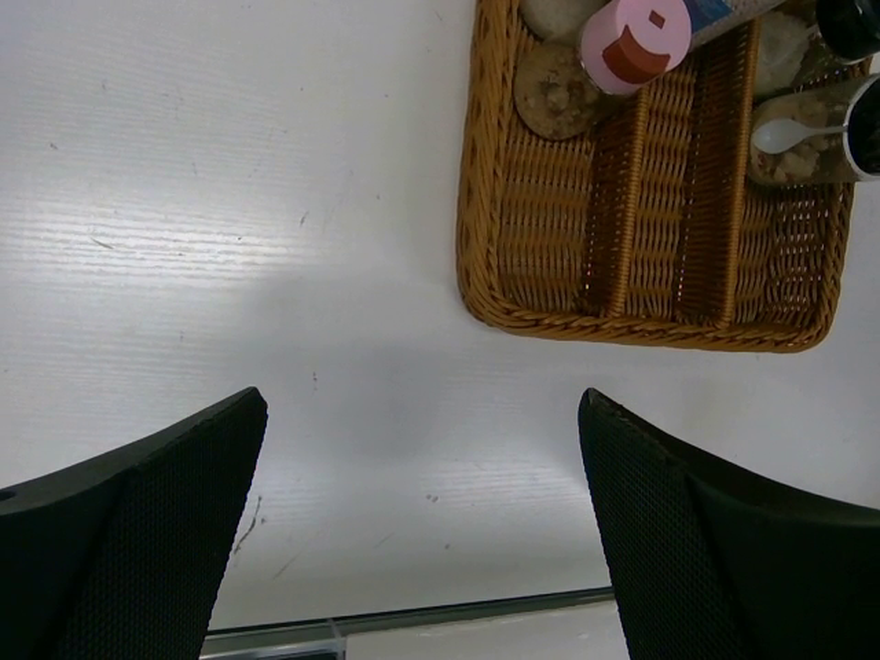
Laterally, the pink cap seen at (x=634, y=40) lies away from the gripper tips by ten centimetres right.
The axial distance from the jaws to the wicker basket seen at (x=624, y=234) is nineteen centimetres.
Seen from the wrist camera, the wicker basket seen at (x=624, y=234) is offset from the fingertips by twelve centimetres right.
